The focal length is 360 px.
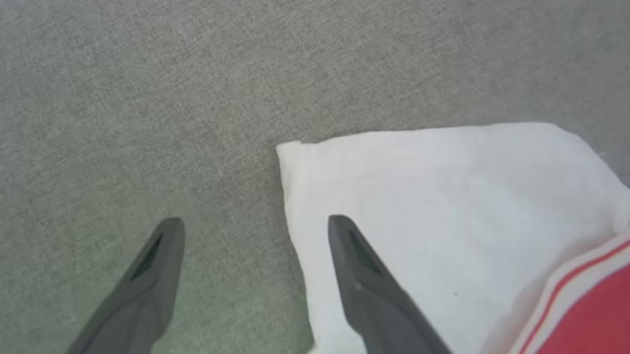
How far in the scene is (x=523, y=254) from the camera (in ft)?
0.60

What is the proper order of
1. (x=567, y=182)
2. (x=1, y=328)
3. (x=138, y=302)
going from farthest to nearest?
(x=567, y=182) → (x=1, y=328) → (x=138, y=302)

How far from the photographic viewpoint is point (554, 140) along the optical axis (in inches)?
7.57

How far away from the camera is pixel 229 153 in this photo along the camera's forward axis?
16.8 centimetres

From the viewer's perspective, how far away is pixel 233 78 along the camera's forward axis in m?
0.17

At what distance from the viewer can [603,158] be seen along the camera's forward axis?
0.652 feet

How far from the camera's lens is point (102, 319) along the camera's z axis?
6.5cm

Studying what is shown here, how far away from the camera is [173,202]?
16.3 cm

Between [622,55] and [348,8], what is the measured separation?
15.1 centimetres

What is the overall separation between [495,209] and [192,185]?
0.464 ft

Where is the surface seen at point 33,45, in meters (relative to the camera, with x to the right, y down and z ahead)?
(-0.140, -0.066, 0.160)

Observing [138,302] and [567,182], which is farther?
[567,182]

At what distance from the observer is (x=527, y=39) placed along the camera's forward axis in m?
0.20

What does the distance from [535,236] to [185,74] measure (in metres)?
0.18

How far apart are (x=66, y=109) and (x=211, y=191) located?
81 millimetres

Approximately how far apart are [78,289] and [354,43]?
177mm

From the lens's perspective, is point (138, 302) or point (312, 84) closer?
point (138, 302)

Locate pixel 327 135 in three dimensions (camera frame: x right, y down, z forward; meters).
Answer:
(0.005, -0.020, 0.176)

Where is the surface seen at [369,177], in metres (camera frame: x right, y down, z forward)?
(0.024, 0.000, 0.173)

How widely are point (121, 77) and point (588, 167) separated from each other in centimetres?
23.1

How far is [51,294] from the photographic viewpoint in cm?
15.1

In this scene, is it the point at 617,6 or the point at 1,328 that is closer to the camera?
the point at 1,328

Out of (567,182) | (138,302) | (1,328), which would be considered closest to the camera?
(138,302)
